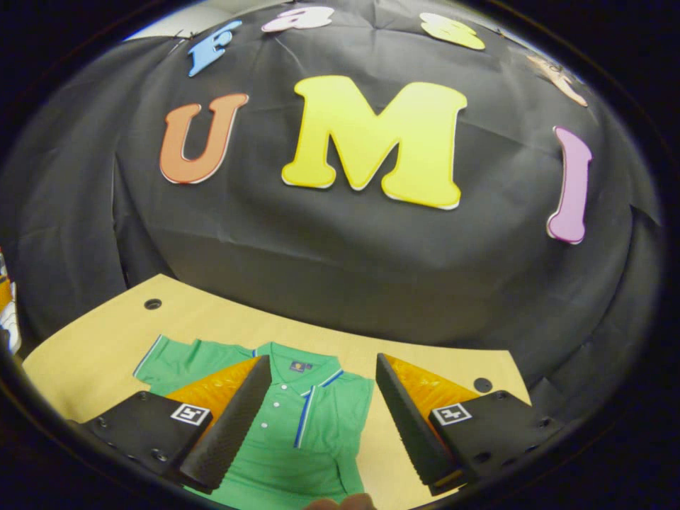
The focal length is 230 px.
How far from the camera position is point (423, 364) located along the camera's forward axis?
1.407 feet

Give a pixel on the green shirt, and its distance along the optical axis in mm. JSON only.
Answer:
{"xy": [286, 431], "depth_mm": 236}

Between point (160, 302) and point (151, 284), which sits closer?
point (160, 302)

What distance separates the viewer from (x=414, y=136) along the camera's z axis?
0.36 m

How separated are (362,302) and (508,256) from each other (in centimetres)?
34.2

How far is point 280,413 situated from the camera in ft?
0.89

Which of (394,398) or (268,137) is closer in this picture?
(394,398)

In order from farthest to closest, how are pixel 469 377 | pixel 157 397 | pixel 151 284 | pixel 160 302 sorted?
pixel 151 284, pixel 160 302, pixel 469 377, pixel 157 397

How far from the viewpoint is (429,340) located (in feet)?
1.63

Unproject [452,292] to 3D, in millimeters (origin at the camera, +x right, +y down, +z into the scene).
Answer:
(239, 87, 435)

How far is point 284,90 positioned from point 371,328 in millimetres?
668

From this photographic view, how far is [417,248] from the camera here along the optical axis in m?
0.42

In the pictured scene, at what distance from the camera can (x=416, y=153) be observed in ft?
1.23

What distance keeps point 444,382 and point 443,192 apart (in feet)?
1.26

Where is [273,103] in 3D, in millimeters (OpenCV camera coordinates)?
(-139, -393, 390)

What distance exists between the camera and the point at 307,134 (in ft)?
1.32

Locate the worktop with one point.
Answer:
[94,354]

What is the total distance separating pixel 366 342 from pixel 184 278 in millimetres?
573

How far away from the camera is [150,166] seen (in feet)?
1.55
